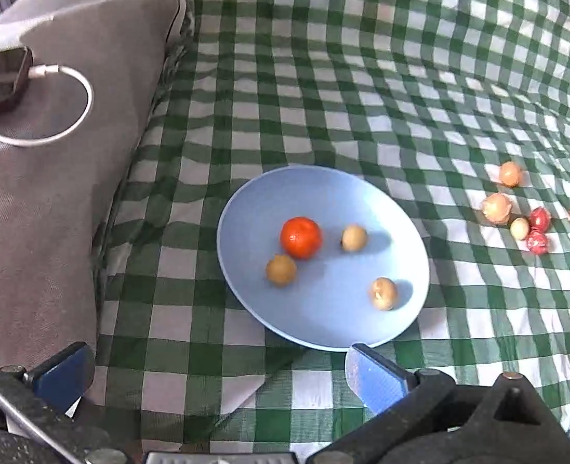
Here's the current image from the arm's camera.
What is the depth value of point (198,84), in cm? Answer in a sentence.
=> The depth of point (198,84) is 49.9 cm.
What depth would a depth sensor at the camera report for the grey cushion located at (15,229), in cm? Answer in a sentence.
=> The range from the camera to the grey cushion located at (15,229) is 18.7 cm.
Judging from the image, how far is the red-orange fruit located at (301,237) from the checked cloth located at (389,62), in cm? Answer in a sentence.
=> The red-orange fruit located at (301,237) and the checked cloth located at (389,62) sit about 45.2 cm from each other.
Say how far point (122,277) is from the light blue plate located at (337,322). In cm, please. Answer in a sentence.
=> The actual distance between point (122,277) and the light blue plate located at (337,322) is close to 18.7 cm.
Relative to the camera, is the red-orange fruit located at (301,237) farther off than the checked cloth located at (389,62)? (yes/no)
=> No.
Not the pixel distance, the real one: how far is the grey cushion located at (15,229) from point (427,270), in cm? Answer in a sentence.
=> Taking depth into account, the grey cushion located at (15,229) and point (427,270) are 33.5 cm apart.
